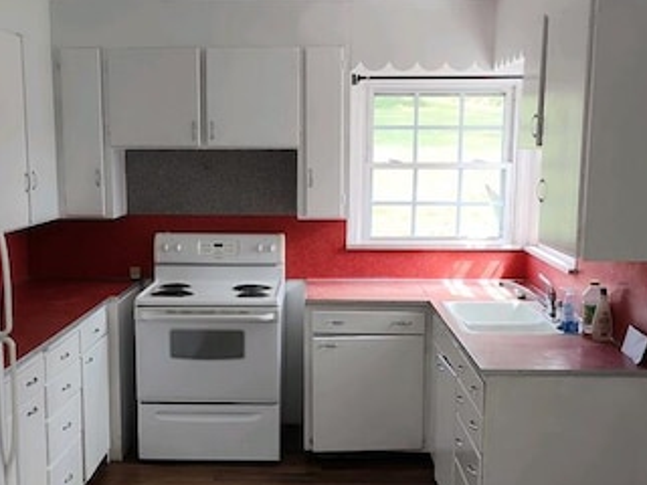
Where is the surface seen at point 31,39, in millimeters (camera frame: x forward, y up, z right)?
(4148, 1007, -1455)

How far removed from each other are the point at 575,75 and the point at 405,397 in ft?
6.43

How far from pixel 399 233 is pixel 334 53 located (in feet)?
3.62

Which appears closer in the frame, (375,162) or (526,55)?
(526,55)

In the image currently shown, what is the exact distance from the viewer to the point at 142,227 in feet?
16.1

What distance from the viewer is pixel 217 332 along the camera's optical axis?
4.32 meters

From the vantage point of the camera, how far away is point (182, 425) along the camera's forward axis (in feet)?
14.2

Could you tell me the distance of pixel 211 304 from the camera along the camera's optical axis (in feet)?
14.1

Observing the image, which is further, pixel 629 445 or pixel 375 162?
pixel 375 162

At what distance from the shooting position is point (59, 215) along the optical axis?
14.8 feet

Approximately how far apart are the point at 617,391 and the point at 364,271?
2083mm

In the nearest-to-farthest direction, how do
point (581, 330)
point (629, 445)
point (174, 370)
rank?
point (629, 445), point (581, 330), point (174, 370)

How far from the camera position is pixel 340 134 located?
4.52m

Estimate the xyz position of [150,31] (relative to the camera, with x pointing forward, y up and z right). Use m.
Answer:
(4.49, 1.12, -0.93)

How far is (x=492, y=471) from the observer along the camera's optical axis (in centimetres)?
304

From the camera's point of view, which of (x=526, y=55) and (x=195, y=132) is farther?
(x=195, y=132)

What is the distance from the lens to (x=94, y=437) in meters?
4.03

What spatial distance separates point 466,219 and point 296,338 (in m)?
1.20

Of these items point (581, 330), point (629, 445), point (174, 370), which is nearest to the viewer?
point (629, 445)

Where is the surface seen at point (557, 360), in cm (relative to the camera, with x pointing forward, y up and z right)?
(310, -44, 86)

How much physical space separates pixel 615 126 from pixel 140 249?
2924 mm

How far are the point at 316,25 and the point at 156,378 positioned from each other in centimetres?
207

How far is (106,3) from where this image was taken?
4456 millimetres
